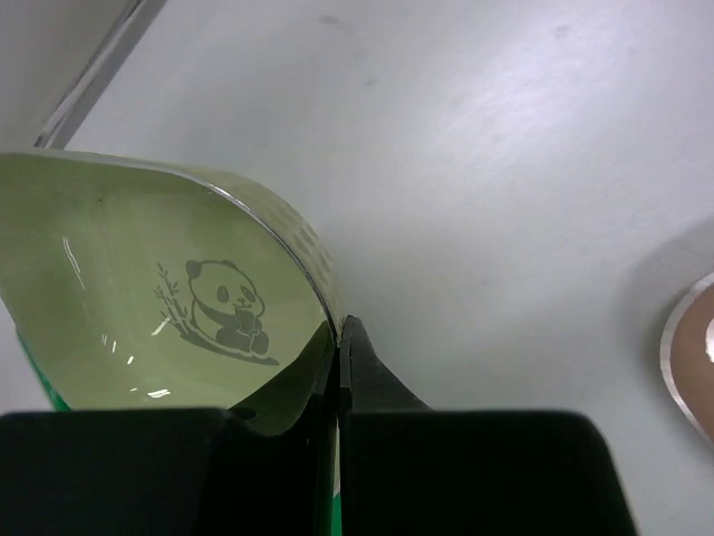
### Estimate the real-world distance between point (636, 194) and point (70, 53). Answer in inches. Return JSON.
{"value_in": 17.8}

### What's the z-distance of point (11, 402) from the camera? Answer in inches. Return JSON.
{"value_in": 19.7}

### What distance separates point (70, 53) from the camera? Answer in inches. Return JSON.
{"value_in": 14.9}

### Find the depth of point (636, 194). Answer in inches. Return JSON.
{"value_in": 9.7}

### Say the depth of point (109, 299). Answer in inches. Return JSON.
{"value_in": 7.5}

